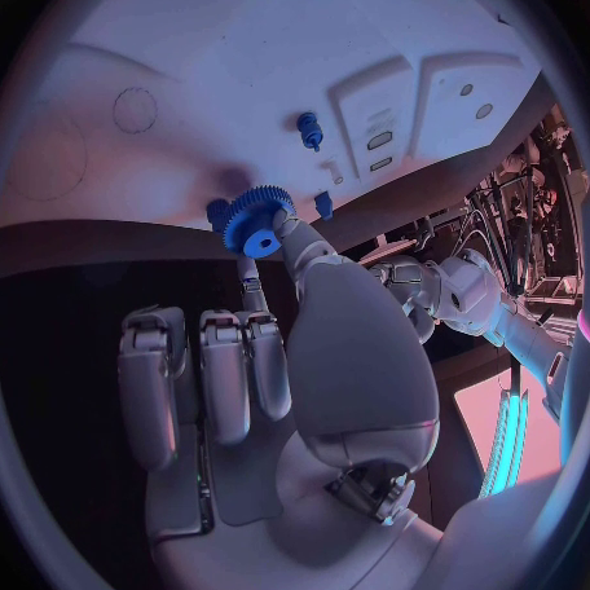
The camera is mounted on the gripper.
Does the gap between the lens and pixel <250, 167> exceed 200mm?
No
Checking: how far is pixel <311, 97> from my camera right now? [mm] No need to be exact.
78mm
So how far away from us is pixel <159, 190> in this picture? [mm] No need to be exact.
96mm
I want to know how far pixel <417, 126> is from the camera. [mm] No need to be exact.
102mm
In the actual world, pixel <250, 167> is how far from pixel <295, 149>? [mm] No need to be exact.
37mm
